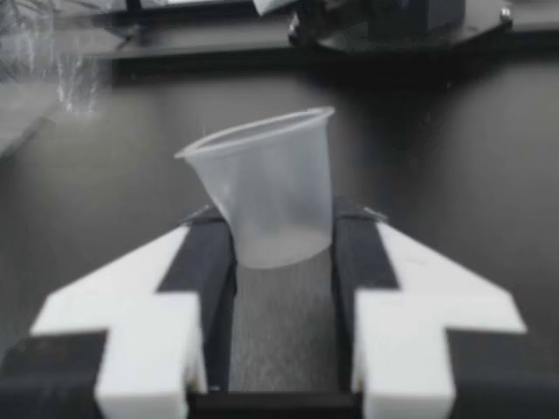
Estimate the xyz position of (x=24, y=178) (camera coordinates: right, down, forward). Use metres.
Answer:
(-0.186, -0.029, 0.410)

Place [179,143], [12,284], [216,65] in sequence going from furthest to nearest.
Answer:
[216,65] > [179,143] > [12,284]

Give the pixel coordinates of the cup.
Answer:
(266, 175)

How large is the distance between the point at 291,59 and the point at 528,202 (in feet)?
0.998

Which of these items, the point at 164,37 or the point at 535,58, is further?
the point at 164,37

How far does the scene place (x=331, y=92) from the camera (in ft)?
1.583

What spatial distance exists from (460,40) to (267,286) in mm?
310

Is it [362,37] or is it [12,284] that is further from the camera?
[362,37]

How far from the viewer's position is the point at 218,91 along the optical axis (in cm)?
51.5

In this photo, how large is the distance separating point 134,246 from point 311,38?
291 millimetres

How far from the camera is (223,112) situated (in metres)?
0.472

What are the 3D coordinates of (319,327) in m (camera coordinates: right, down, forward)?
(0.020, 0.051, 0.257)

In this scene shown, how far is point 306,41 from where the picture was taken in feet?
1.725

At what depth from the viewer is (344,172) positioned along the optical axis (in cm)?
36.8

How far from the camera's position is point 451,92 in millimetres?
454

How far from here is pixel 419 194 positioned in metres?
0.337

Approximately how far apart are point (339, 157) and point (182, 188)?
0.360 ft

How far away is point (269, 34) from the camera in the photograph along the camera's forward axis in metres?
0.637
